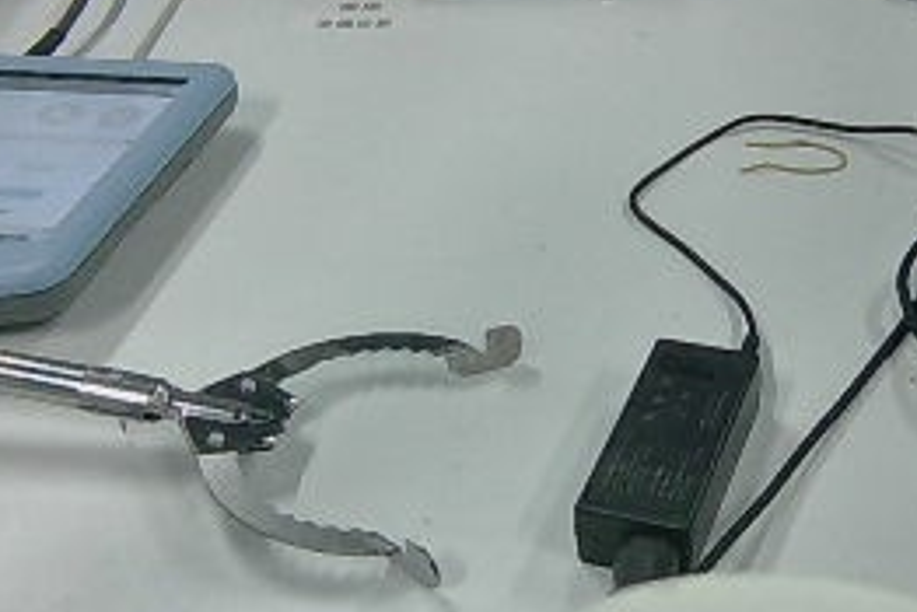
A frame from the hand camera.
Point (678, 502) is 0.030 meters above the work surface.
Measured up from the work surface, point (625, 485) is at 0.029 meters.
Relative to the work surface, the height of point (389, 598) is 0.000 meters.
